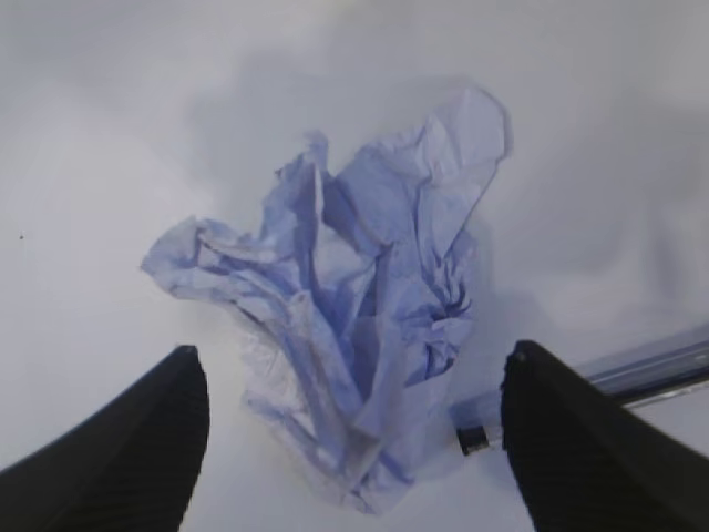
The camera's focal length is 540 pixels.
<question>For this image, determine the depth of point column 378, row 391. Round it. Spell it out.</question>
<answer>twelve centimetres</answer>
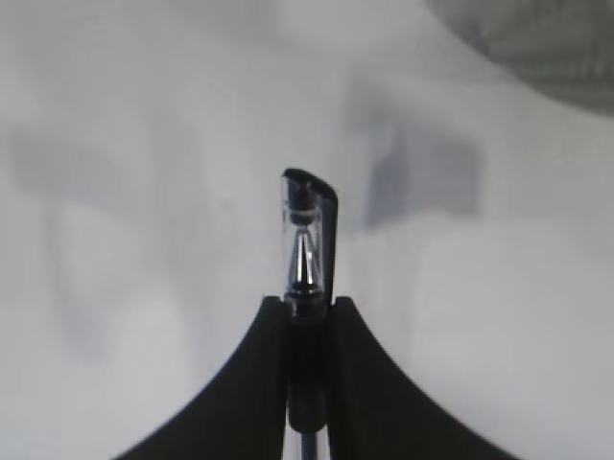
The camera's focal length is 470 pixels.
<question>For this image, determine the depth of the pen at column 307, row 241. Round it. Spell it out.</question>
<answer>eleven centimetres</answer>
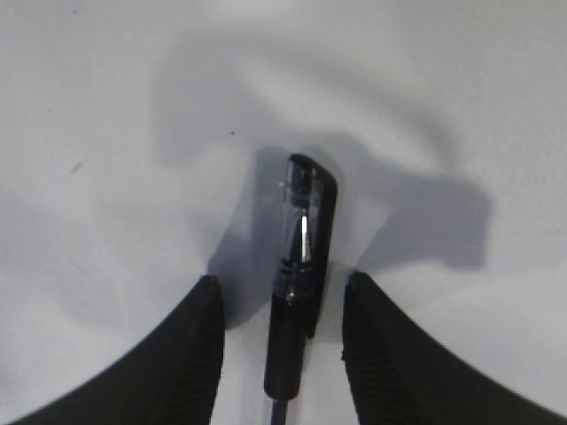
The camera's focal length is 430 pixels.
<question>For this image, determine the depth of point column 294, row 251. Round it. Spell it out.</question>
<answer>eleven centimetres</answer>
